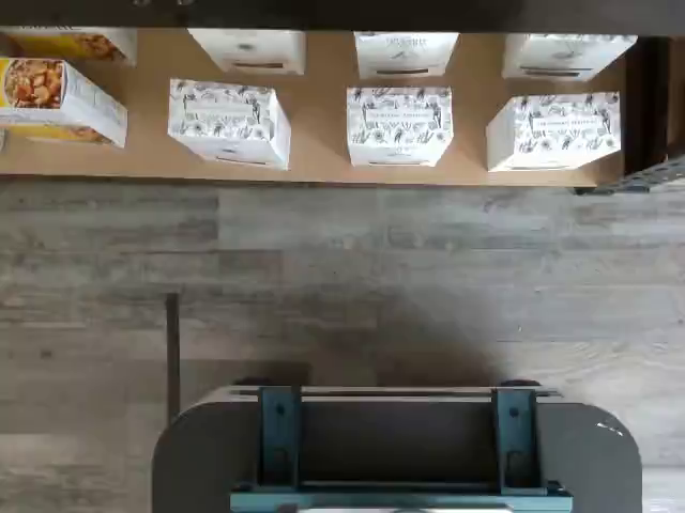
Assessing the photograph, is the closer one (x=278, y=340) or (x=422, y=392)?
(x=422, y=392)

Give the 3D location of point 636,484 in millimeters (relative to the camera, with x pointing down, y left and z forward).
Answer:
(227, -299, 682)

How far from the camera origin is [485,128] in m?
0.894

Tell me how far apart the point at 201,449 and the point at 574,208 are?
2.095ft

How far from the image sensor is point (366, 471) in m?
0.679

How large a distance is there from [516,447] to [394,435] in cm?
12.5

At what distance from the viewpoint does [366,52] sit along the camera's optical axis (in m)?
0.792

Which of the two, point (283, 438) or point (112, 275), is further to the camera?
point (112, 275)

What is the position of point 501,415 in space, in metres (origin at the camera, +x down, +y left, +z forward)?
(0.151, -0.154, 0.665)

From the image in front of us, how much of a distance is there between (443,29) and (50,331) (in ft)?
2.818

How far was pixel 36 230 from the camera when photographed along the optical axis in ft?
3.256

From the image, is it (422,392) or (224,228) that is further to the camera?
(224,228)

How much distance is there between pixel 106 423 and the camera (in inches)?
39.40

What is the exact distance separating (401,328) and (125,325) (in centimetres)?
42.4

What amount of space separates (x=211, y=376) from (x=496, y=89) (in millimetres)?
595

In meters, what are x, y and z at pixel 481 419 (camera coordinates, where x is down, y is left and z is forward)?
(0.158, -0.135, 0.675)

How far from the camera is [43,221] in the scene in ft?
3.255

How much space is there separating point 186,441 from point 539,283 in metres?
0.571

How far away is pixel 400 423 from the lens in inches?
26.66

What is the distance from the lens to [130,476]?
39.49 inches

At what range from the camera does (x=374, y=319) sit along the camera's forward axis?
0.986 m
